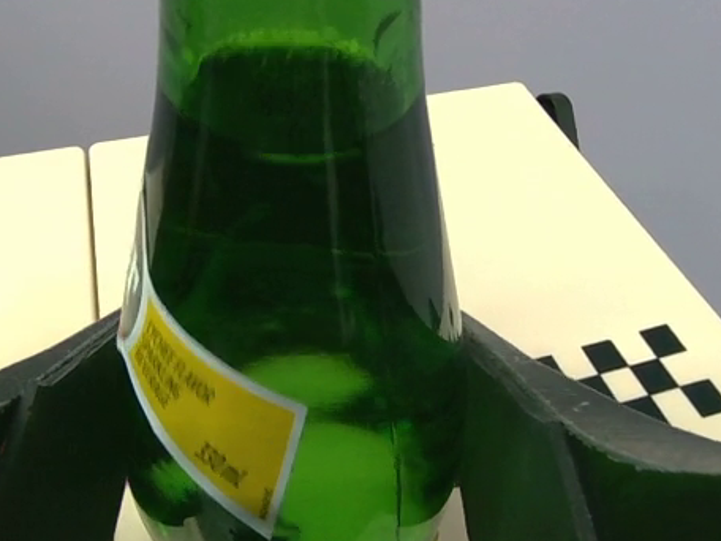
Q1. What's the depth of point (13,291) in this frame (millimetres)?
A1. 227 millimetres

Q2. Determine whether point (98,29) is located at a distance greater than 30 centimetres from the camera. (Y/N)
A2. Y

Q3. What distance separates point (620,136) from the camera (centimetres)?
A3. 48.8 centimetres

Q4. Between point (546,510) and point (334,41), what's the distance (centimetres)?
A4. 6.5 centimetres

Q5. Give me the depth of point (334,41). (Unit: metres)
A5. 0.068 metres

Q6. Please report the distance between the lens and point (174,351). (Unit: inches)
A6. 3.4 inches

